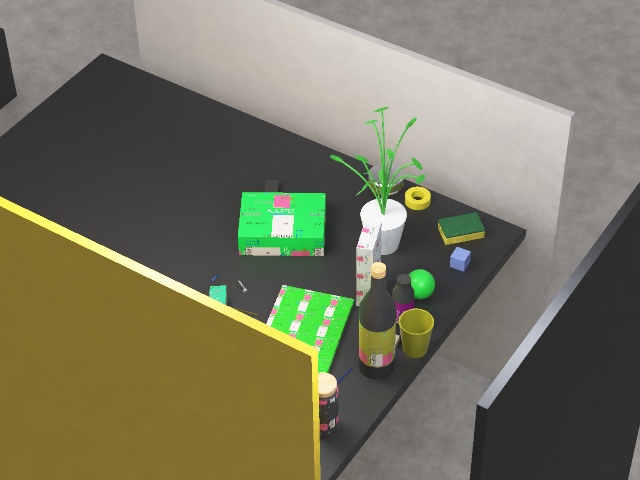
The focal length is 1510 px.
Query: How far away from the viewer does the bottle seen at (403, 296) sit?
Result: Approximately 10.6 ft
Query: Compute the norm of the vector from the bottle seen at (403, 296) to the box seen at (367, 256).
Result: Approximately 0.4 ft
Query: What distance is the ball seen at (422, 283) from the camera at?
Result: Approximately 10.9 ft
